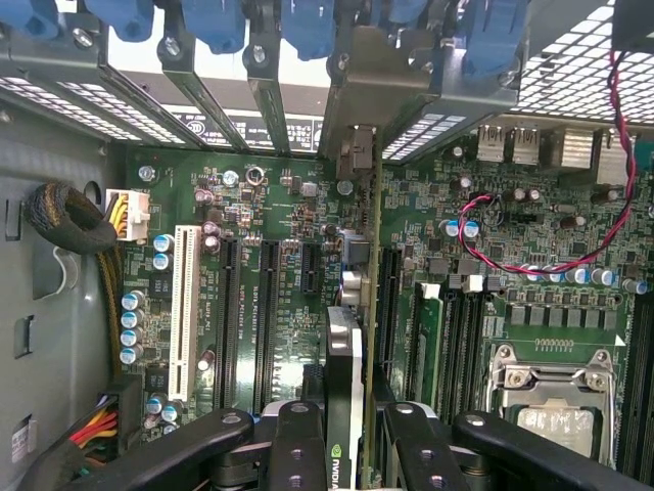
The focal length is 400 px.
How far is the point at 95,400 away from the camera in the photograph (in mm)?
195

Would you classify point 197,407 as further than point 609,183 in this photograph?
Yes

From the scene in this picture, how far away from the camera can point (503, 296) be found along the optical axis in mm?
217

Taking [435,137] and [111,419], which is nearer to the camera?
[435,137]

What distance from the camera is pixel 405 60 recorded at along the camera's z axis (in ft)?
0.320

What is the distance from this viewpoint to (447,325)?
215mm

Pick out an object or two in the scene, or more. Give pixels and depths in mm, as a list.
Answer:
- motherboard [281, 204]: 208 mm
- gpu [344, 357]: 131 mm

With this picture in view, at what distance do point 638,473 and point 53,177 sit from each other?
33.1cm

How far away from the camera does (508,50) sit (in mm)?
88

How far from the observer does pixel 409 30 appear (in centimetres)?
9.5

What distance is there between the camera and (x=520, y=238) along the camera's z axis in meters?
0.216

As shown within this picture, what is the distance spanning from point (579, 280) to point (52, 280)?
252 millimetres

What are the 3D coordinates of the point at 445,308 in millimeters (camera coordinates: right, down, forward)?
(63, 31, 214)

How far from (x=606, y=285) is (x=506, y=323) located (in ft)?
0.196

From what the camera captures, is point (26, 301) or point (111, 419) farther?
point (111, 419)

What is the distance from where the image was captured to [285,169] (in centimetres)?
20.7

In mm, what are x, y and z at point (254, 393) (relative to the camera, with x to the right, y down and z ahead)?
(-38, 75, 212)

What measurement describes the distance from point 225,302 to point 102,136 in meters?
0.096
